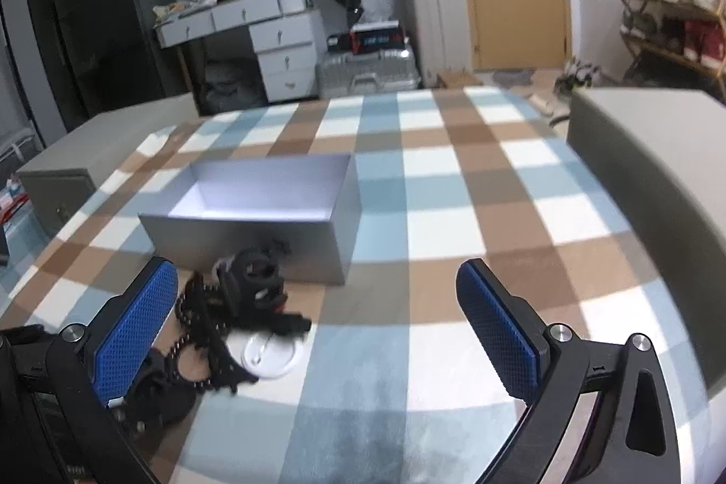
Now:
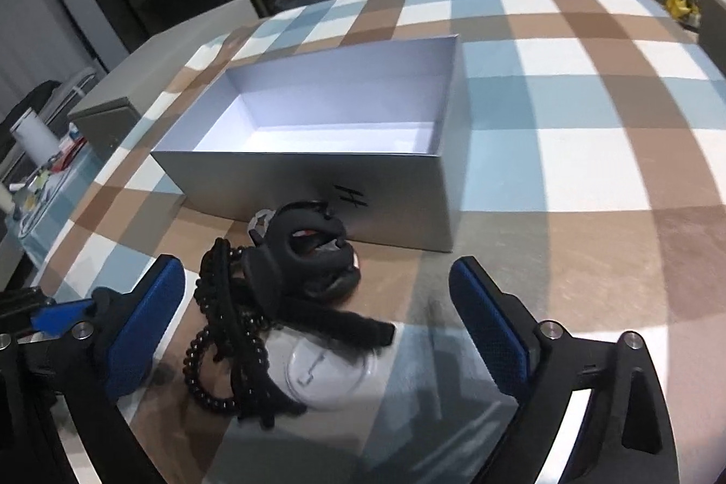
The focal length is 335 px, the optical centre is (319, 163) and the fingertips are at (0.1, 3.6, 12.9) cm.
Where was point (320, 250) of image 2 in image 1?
[265, 275]
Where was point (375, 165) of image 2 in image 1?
[296, 228]
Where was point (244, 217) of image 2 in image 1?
[202, 268]
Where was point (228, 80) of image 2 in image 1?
[190, 171]
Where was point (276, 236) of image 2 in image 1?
[237, 267]
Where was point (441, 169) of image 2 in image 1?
[334, 232]
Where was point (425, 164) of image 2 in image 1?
[324, 228]
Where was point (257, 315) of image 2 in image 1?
[221, 323]
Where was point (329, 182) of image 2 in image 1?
[269, 237]
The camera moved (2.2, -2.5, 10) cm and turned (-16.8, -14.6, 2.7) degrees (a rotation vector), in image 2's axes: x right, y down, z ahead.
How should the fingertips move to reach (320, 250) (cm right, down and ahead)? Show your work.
In image 1: (265, 275)
Lens distortion: too large to triangulate
Estimated depth ~ 13.5 cm
Right of the camera = (x - centre x) * depth / focal length = (320 - 319) * 13.5 / 335 = 0.0 cm
Down from the camera = (y - centre y) * depth / focal length = (250 - 163) * 13.5 / 335 = 3.5 cm
From the fingertips = (right, down, depth) - fingertips = (0.0, 3.5, 13.5) - (0.1, 3.6, 12.9) = (-0.1, -0.1, 0.6) cm
Between the fingers? maybe
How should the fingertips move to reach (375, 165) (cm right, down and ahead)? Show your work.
In image 1: (296, 228)
Lens distortion: small
Corrected for the turn = (296, 228) rotated by (16.8, 14.6, -2.7) degrees = (383, 128)
Disparity in y = 128 - 165 = -37 px
Pixels from centre = 128 - 163 = -35 px
Depth = (focal length * move down - pixels from centre * move ahead) / disparity = (335 * (-2.5) - (-35) * 10) / (-37) = (-837.5 - (-350)) / (-37) = -487.5 / (-37) = 13.2 cm
Right of the camera = (x - centre x) * depth / focal length = (375 - 319) * 13.2 / 335 = 2.2 cm
Down from the camera = (y - centre y) * depth / focal length = (165 - 163) * 13.2 / 335 = 0.1 cm
From the fingertips = (right, down, depth) - fingertips = (2.2, 0.1, 13.2) - (0.1, 3.6, 12.9) = (2.1, -3.5, 0.3) cm
Between the fingers? no
